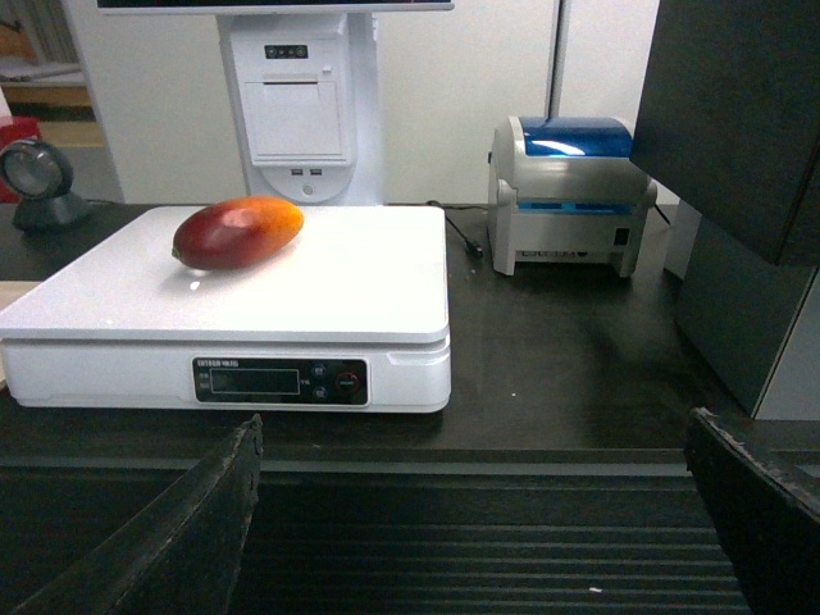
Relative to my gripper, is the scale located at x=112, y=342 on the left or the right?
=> Left
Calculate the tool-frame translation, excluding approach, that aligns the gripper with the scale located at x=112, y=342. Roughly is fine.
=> 0.24 m to the left; 0.14 m down
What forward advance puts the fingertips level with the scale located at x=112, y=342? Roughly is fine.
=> About 0.24 m
